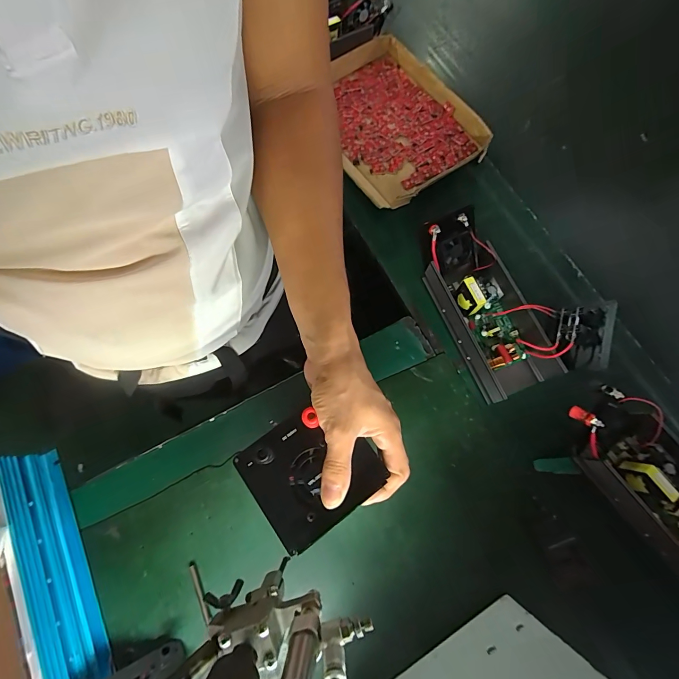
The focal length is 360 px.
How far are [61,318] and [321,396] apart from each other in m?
0.217

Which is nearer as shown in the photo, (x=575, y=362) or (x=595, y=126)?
(x=575, y=362)

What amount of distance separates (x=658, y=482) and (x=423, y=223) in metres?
0.453

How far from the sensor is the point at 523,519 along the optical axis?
0.480 metres

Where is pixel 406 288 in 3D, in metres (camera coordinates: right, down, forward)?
(0.108, -0.082, 0.574)

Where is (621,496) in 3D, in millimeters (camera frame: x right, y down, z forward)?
(353, 196, 444)

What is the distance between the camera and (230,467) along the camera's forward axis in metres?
0.494

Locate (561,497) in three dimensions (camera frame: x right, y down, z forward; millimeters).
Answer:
(304, 217, 488)

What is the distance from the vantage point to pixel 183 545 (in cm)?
47.0

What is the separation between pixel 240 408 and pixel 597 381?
0.488 metres

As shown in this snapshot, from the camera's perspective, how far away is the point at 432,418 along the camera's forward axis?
520mm

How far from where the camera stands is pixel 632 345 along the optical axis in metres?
0.559

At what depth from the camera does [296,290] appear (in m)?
0.306

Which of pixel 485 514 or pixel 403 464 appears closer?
pixel 403 464

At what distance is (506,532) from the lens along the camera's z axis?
0.472 meters

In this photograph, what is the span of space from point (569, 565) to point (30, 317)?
0.648 metres

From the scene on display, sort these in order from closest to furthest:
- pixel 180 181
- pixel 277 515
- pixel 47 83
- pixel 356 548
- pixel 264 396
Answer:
pixel 47 83 → pixel 180 181 → pixel 277 515 → pixel 356 548 → pixel 264 396

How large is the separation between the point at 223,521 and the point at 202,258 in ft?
1.203

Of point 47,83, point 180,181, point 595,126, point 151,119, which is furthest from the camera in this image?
point 595,126

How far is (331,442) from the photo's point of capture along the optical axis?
27.5 cm

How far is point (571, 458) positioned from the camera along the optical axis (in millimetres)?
484

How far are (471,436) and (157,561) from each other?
45.4 centimetres

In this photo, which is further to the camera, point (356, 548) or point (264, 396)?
point (264, 396)
